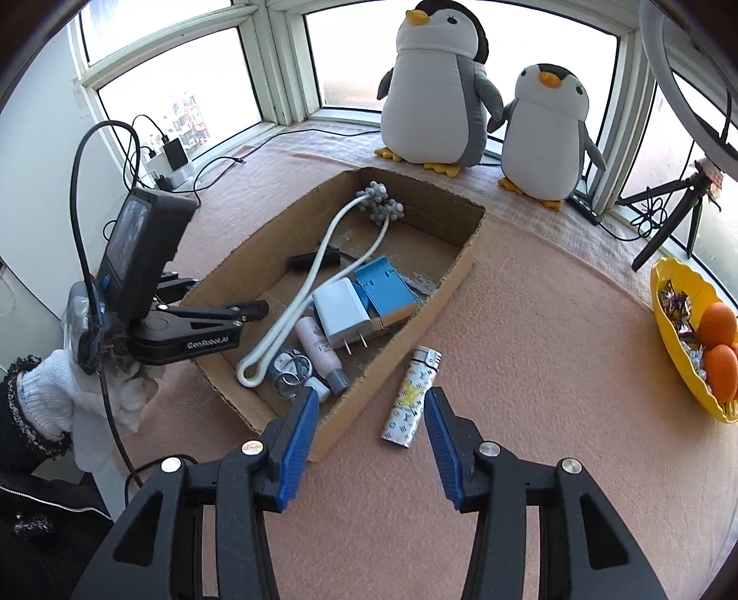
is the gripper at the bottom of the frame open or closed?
It's open, with a clear gap between the two blue-padded fingers.

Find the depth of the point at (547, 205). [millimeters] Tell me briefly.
Its depth is about 332 millimeters.

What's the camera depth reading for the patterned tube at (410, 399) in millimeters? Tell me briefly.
I'd estimate 205 millimeters.

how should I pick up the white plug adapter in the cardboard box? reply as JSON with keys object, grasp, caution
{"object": "white plug adapter", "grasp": "pinch the opposite sides of the white body", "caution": "keep off the metal prongs and don't snag the white cord next to it"}

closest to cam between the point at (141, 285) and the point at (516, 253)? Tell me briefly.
Should be the point at (141, 285).

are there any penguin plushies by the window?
Yes, two penguin plushies are sitting by the window.

